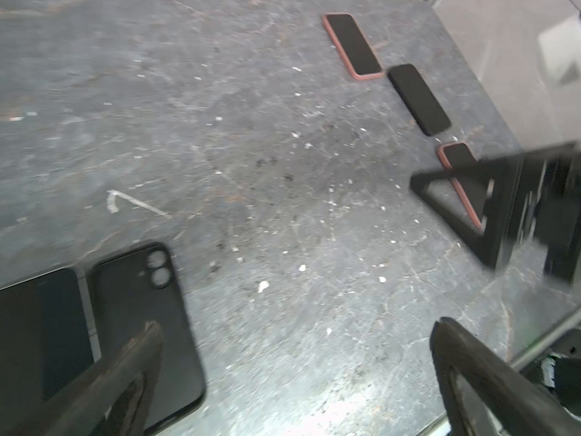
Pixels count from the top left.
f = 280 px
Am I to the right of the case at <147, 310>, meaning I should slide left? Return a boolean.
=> true
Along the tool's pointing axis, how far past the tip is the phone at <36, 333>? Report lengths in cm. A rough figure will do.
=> 10 centimeters
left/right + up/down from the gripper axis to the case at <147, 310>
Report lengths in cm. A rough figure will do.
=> 15 centimeters left, then 14 centimeters down
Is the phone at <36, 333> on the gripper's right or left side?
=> left
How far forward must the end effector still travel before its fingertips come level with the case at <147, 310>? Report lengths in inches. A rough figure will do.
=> 5 inches
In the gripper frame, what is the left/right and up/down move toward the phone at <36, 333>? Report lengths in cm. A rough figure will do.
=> 22 centimeters left, then 13 centimeters down
